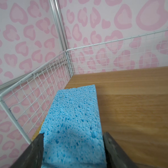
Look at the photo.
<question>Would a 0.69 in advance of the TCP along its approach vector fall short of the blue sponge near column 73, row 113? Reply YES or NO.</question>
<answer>YES</answer>
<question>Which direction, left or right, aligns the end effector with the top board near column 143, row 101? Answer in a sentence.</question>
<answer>The top board near column 143, row 101 is positioned to the gripper's right.</answer>
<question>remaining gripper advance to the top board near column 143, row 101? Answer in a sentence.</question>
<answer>Depth-wise, along the approach, the top board near column 143, row 101 lies in front of the fingers by 48 mm.</answer>
